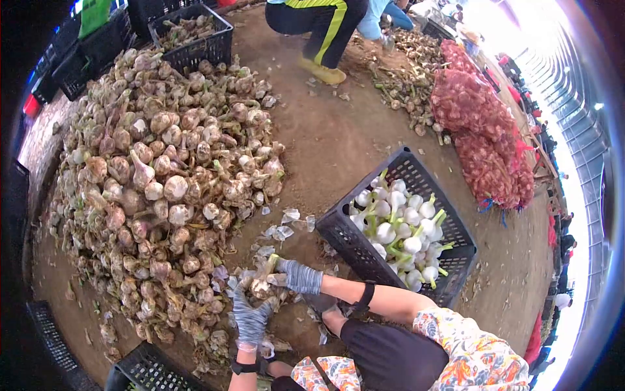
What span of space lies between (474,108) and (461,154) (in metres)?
0.29

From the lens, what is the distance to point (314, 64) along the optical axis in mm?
761

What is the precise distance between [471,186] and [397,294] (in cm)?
89.5

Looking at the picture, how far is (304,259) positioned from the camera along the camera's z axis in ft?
1.97

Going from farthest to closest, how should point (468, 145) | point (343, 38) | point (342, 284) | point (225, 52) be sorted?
point (468, 145), point (225, 52), point (343, 38), point (342, 284)

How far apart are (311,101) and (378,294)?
724mm

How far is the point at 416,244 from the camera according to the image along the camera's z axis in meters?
0.50

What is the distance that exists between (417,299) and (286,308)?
388 millimetres

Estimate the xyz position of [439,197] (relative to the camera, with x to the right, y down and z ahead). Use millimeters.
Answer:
(383, -2, 510)

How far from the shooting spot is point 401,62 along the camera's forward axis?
1063 mm

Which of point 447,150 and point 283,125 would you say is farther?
point 447,150

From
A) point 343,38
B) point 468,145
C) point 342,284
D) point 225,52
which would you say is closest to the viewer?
point 342,284

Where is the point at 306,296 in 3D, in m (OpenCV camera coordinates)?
(-0.014, 0.285, 0.532)

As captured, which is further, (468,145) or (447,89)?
(468,145)

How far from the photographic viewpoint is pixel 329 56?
0.69m

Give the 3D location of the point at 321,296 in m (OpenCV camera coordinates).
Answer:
(0.028, 0.276, 0.516)

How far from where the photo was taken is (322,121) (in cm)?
72.7

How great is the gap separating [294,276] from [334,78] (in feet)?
2.80

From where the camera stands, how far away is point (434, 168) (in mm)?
844

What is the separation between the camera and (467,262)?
0.47 meters

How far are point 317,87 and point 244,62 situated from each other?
397 mm

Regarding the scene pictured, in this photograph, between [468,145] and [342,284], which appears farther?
[468,145]

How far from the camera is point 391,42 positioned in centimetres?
77.0
